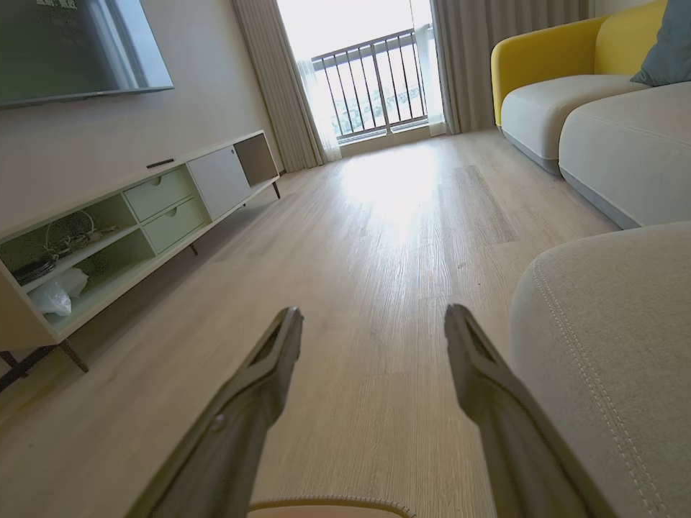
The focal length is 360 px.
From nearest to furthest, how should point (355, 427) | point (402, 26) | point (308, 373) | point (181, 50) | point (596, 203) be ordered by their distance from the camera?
1. point (355, 427)
2. point (308, 373)
3. point (596, 203)
4. point (181, 50)
5. point (402, 26)

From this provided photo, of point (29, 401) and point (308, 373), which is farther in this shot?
point (29, 401)

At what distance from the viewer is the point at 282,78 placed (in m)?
3.330

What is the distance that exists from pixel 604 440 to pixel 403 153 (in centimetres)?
296.9

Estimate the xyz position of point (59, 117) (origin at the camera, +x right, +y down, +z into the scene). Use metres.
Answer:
(-1.228, -0.608, 1.579)

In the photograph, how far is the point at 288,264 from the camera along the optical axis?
61.75 inches

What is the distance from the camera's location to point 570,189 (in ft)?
4.705

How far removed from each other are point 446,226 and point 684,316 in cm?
118.0

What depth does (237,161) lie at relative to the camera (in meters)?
2.174

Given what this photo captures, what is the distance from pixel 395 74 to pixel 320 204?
185.9 centimetres

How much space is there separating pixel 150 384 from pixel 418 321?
2.615 feet

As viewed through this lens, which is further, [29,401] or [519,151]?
[519,151]

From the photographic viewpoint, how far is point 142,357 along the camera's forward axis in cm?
122.0

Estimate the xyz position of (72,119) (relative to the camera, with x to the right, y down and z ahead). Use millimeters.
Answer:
(-1215, -624, 1638)

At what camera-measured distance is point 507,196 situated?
1555 millimetres

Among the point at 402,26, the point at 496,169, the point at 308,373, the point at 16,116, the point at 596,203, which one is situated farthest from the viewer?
the point at 402,26

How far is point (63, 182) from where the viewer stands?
157.0 centimetres

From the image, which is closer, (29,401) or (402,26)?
(29,401)

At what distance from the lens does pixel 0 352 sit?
4.213ft

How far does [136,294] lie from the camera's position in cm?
175.9

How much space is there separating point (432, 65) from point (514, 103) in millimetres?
1426

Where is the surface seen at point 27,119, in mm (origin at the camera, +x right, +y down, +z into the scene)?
(-1260, -553, 1455)

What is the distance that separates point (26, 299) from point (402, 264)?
3.766 ft
